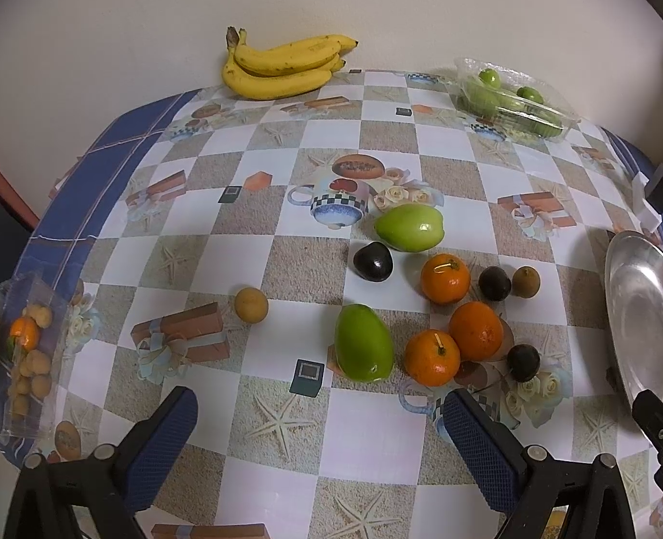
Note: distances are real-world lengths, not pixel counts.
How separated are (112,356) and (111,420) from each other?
5.9 cm

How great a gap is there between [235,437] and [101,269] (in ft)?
0.790

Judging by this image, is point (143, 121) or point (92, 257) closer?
point (92, 257)

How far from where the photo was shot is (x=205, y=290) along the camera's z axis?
0.232 m

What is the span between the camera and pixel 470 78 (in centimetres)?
31.8

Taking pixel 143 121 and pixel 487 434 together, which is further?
pixel 143 121

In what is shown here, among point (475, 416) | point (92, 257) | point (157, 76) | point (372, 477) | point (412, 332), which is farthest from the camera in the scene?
point (157, 76)

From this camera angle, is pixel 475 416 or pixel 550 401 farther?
pixel 550 401

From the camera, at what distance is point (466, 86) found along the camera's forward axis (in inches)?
12.55

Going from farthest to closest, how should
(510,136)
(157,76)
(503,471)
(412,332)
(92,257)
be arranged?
(157,76), (510,136), (92,257), (412,332), (503,471)

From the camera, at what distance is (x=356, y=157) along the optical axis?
29.8 cm

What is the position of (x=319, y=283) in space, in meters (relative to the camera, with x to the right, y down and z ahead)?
(-0.009, 0.011, 0.227)

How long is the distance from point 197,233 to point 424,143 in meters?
0.261

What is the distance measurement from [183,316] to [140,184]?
0.742 ft

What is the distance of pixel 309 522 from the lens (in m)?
0.137

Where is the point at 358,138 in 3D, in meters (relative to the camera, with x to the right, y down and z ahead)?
(0.032, -0.150, 0.315)

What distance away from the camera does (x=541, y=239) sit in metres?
0.233

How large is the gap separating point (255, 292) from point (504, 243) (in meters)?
0.215

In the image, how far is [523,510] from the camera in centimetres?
4.0

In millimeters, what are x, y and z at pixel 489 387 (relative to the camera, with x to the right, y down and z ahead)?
(112, 79, 175)

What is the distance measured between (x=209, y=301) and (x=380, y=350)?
0.144 m

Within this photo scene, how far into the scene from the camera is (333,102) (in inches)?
14.42

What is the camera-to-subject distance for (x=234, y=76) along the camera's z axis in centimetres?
36.8
